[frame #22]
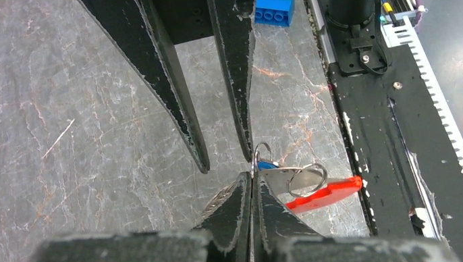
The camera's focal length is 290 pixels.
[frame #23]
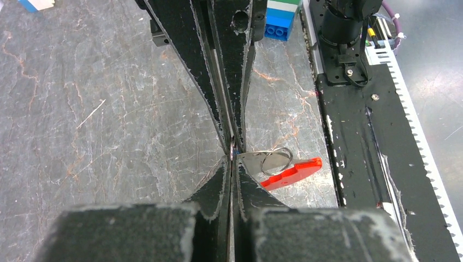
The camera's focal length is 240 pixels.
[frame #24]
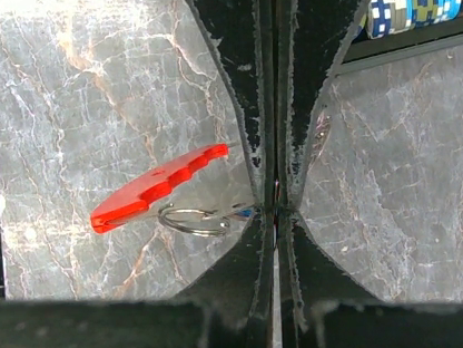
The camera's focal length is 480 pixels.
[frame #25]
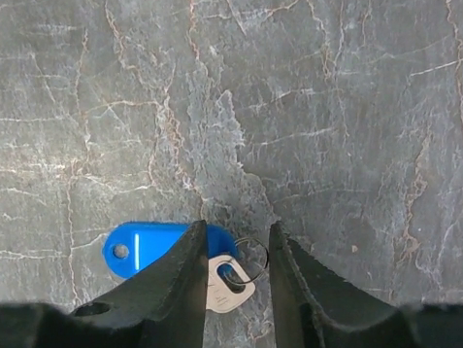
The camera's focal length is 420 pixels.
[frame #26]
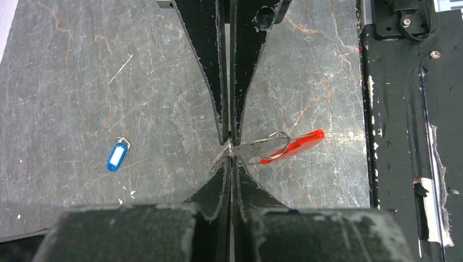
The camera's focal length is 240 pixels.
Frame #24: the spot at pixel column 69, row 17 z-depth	0.306 m
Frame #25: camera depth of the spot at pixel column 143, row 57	0.145 m
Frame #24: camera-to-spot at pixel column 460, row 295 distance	0.357 m
